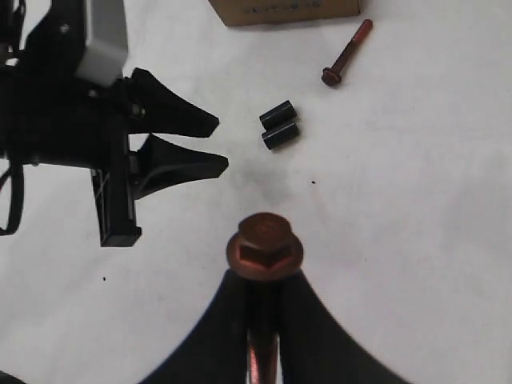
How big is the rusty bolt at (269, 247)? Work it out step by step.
Physical size ~ 1.8 cm
Edges: (227, 247), (302, 247)
Size in pixels = 302 - 227 = 75 px
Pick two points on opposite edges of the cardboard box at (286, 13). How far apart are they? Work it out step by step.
Physical size ~ 14.9 cm
Edges: (217, 13), (358, 13)
Size in pixels = 358 - 217 = 141 px
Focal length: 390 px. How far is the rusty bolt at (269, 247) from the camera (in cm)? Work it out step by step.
Depth = focal length * physical size / size in pixels = 390 * 1.8 / 75 = 9.4 cm
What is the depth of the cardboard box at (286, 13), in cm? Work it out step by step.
Depth = focal length * physical size / size in pixels = 390 * 14.9 / 141 = 41.2 cm
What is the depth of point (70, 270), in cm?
42.8
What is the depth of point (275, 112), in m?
0.377
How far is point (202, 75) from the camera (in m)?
0.451
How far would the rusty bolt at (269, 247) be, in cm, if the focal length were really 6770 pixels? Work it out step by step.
Depth = focal length * physical size / size in pixels = 6770 * 1.8 / 75 = 162.5 cm
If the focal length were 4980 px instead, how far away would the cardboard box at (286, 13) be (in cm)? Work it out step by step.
Depth = focal length * physical size / size in pixels = 4980 * 14.9 / 141 = 526.3 cm
